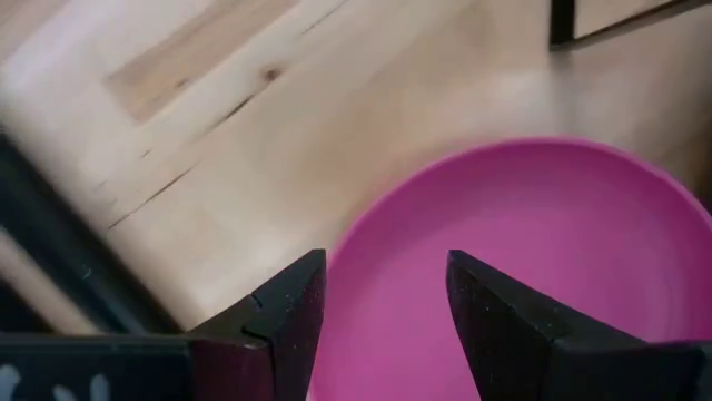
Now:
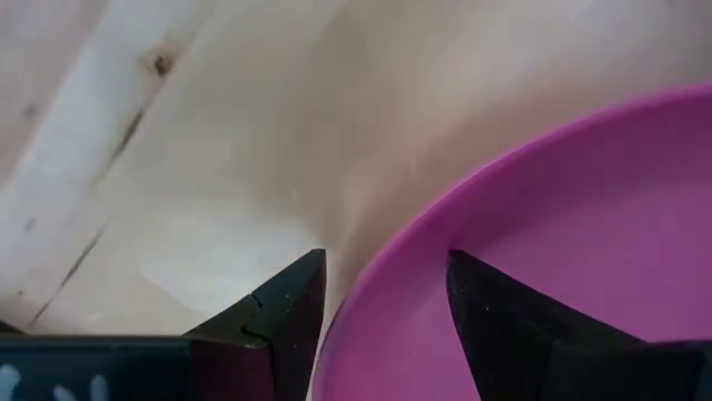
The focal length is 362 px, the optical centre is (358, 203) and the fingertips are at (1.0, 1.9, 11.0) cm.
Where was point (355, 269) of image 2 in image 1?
[338, 238]
